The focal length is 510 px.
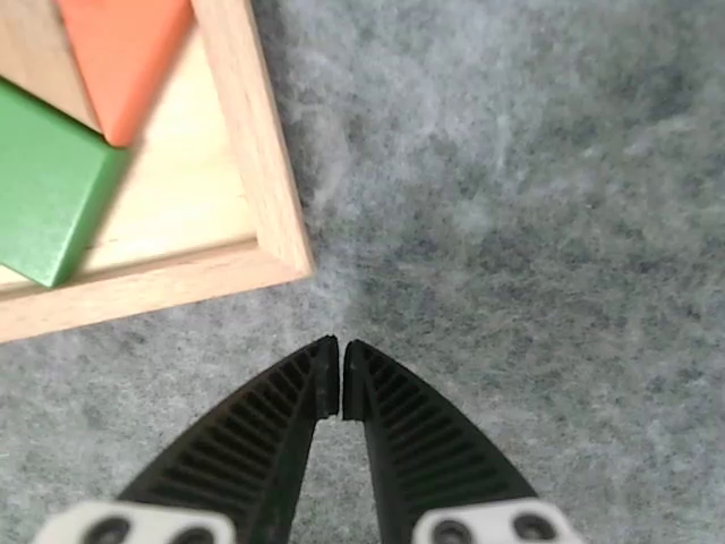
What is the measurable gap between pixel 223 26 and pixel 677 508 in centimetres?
17.6

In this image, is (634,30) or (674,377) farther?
(674,377)

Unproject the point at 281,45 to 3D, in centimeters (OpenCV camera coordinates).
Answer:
(-1.7, -4.9, 11.6)

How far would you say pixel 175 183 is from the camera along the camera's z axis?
123mm

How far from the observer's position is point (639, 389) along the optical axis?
0.140m

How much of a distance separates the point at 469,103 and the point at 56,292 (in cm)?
10.7

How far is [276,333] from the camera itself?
13.5 cm

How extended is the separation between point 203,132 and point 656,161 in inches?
4.22

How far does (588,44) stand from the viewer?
0.381 feet

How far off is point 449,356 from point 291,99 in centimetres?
7.6

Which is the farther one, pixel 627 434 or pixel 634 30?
pixel 627 434

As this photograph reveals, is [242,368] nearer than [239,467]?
No

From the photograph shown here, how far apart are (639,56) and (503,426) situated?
0.098 m

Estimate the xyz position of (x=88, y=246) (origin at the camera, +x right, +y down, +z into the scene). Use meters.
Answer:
(-0.066, -0.005, 0.127)

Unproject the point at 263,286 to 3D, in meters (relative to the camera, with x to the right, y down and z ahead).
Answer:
(-0.022, 0.005, 0.121)

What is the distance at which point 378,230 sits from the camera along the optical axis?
0.419 ft

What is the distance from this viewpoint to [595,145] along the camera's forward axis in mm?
122

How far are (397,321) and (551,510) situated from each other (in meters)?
0.065

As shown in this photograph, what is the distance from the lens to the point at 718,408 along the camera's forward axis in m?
0.141

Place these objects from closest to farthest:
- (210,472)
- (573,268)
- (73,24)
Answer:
(210,472)
(73,24)
(573,268)

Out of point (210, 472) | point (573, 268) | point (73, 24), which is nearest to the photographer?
point (210, 472)

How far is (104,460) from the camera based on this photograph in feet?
0.476

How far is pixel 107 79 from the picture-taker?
110 mm
